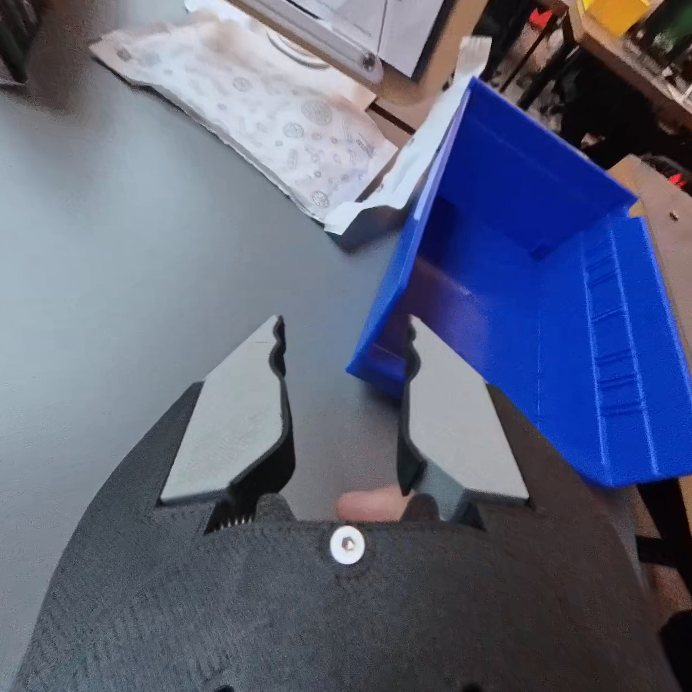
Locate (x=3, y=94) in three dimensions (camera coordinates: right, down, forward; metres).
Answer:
(-0.254, -0.186, 0.215)

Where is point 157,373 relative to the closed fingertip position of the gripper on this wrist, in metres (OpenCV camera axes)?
(-0.117, 0.031, 0.028)

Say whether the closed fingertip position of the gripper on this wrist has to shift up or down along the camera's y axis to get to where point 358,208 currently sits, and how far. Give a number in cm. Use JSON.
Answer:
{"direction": "up", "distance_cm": 11.2}

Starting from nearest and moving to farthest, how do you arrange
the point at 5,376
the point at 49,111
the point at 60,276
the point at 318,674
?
the point at 318,674 → the point at 5,376 → the point at 60,276 → the point at 49,111

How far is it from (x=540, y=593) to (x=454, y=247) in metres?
0.335

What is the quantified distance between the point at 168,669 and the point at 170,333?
18.8 centimetres

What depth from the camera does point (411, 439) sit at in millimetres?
73

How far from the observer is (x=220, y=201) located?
0.810 feet

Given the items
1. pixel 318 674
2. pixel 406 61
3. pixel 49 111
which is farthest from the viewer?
pixel 406 61

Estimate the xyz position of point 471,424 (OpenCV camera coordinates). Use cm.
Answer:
(3.4, 2.1, 7.8)

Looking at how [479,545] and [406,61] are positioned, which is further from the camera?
[406,61]

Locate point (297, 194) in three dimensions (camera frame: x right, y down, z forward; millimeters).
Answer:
(-45, -140, 267)

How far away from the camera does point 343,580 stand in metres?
0.046

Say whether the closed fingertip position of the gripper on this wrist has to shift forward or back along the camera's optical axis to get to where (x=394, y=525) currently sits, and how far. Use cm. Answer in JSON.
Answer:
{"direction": "back", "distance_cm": 10.0}

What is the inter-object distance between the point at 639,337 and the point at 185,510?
317 millimetres

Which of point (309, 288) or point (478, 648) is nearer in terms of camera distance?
point (478, 648)

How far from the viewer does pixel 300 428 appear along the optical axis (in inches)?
7.80

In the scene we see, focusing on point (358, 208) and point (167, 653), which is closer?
point (167, 653)

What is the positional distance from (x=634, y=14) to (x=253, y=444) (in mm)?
2100

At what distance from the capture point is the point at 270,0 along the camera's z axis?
0.247m

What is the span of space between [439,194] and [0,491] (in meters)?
0.431

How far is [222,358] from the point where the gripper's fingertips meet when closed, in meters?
0.098

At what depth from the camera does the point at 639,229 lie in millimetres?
273

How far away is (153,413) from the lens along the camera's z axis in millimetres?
172

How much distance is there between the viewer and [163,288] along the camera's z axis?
20.2cm

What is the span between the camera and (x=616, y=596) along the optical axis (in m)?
0.047
